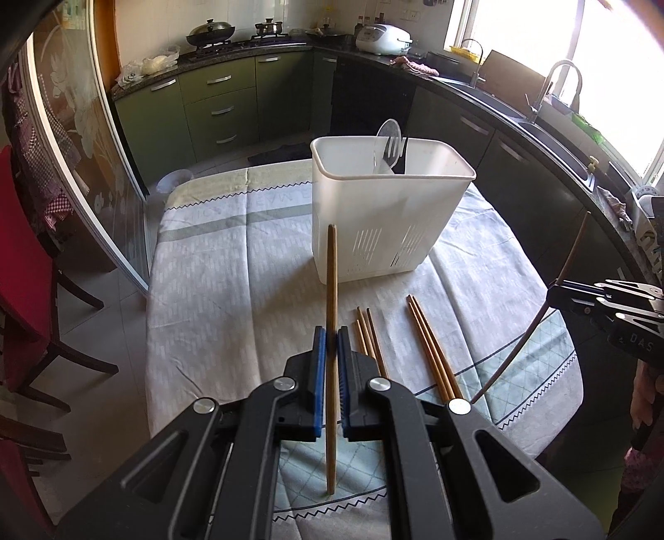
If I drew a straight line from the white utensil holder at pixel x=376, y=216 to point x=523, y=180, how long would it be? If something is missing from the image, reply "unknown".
81.1 cm
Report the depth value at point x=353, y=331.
27.5 cm
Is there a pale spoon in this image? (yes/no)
yes
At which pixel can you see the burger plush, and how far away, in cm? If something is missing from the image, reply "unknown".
unknown
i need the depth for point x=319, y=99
144.8 cm
